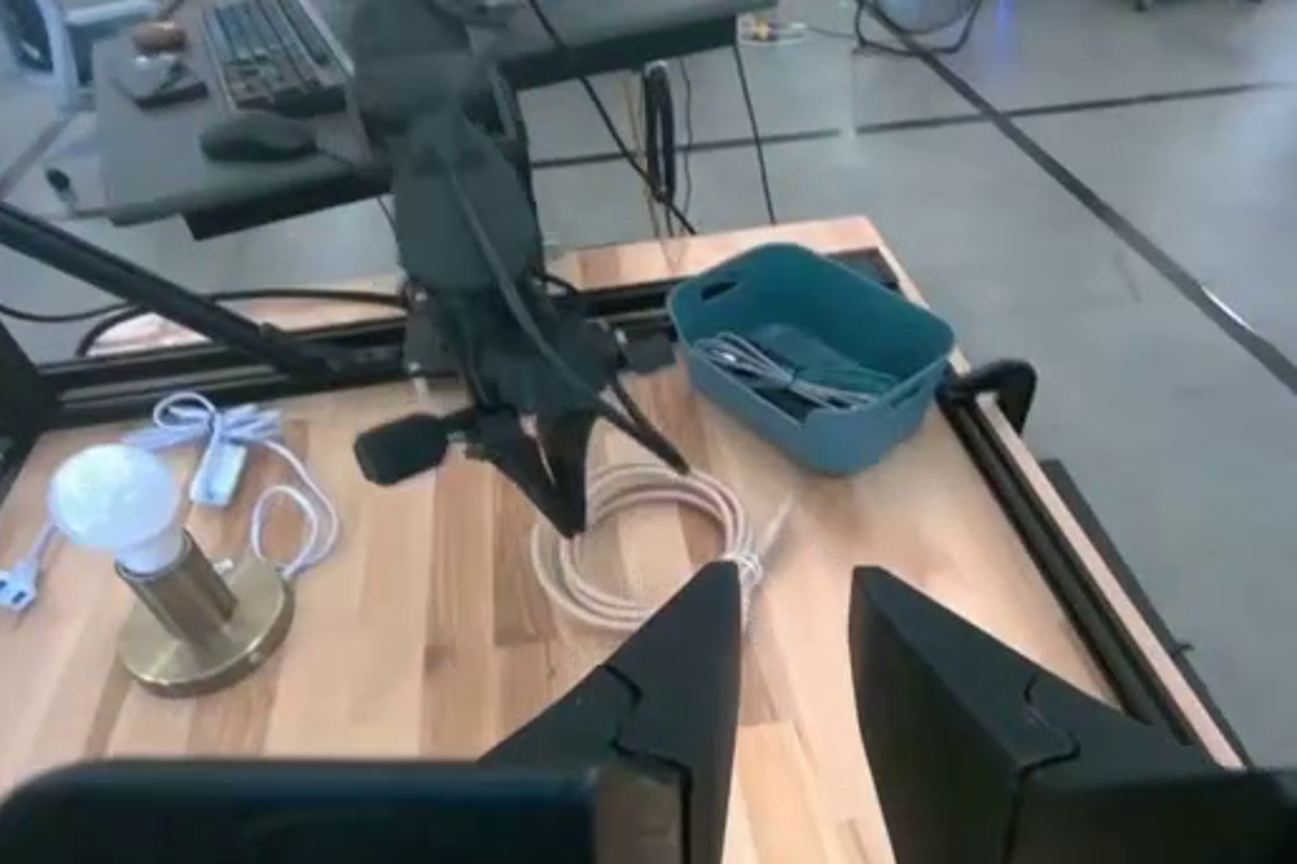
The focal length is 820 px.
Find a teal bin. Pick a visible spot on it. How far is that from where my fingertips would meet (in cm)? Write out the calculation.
Where the fingertips would meet: pixel (799, 595), depth ≈ 10.9 cm
Teal bin: pixel (776, 288), depth ≈ 70.5 cm
Ahead = object depth - fingertip depth = 70.5 - 10.9 = 59.6 cm
Right of the fingertips ≈ 3.9 cm
Down from the fingertips ≈ -16.3 cm
Total distance = √(ahead² + right² + down²) = √(59.6² + 3.9² + (-16.3)²) = 61.9 cm
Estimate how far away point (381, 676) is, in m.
0.498
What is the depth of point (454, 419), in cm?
44.4
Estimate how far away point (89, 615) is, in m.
0.533
